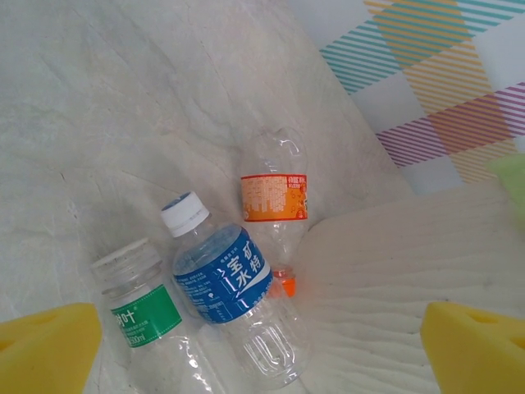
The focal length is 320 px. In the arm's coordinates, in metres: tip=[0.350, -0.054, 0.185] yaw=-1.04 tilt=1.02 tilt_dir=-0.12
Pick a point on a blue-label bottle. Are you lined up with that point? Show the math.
Blue-label bottle: at (221, 275)
Spot straight below the gripper: (80, 306)
Gap right in the picture ≈ 0.067 m
Gap up in the picture ≈ 0.020 m
Picture right, in the arm's axes = (cos(yaw), sin(yaw)) = (cos(-1.04), sin(-1.04)) = (0.506, -0.862)
Picture up, in the arm's axes = (-sin(yaw), cos(yaw)) = (0.862, 0.506)
Move = gap right * picture right + gap up * picture up = 0.067 * (0.506, -0.862) + 0.020 * (0.862, 0.506) = (0.051, -0.048) m
Target = tip + move = (0.350, -0.054) + (0.051, -0.048) = (0.401, -0.102) m
Distance to move = sqrt(0.051^2 + (-0.048)^2) = 0.070 m
Lined up (within 0.02 m)? 0.070 >= 0.02, so no
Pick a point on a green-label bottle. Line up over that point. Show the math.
Green-label bottle: at (139, 316)
Spot straight below the gripper: (80, 306)
Gap right in the picture ≈ 0.021 m
Gap up in the picture ≈ -0.005 m
Picture right, in the arm's axes = (cos(yaw), sin(yaw)) = (cos(-1.04), sin(-1.04)) = (0.506, -0.862)
Picture up, in the arm's axes = (-sin(yaw), cos(yaw)) = (0.862, 0.506)
Move = gap right * picture right + gap up * picture up = 0.021 * (0.506, -0.862) + (-0.005) * (0.862, 0.506) = (0.006, -0.021) m
Target = tip + move = (0.350, -0.054) + (0.006, -0.021) = (0.356, -0.075) m
Distance to move = sqrt(0.006^2 + (-0.021)^2) = 0.022 m
Lined up before the move (within 0.02 m)? 0.022 >= 0.02, so no
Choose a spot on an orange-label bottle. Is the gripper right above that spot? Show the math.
Orange-label bottle: at (275, 197)
Spot straight below the gripper: (80, 306)
Gap right in the picture ≈ 0.131 m
Gap up in the picture ≈ 0.088 m
Picture right, in the arm's axes = (cos(yaw), sin(yaw)) = (cos(-1.04), sin(-1.04)) = (0.506, -0.862)
Picture up, in the arm's axes = (-sin(yaw), cos(yaw)) = (0.862, 0.506)
Move = gap right * picture right + gap up * picture up = 0.131 * (0.506, -0.862) + 0.088 * (0.862, 0.506) = (0.142, -0.068) m
Target = tip + move = (0.350, -0.054) + (0.142, -0.068) = (0.492, -0.122) m
Distance to move = sqrt(0.142^2 + (-0.068)^2) = 0.157 m
Lined up (within 0.02 m)? 0.157 >= 0.02, so no
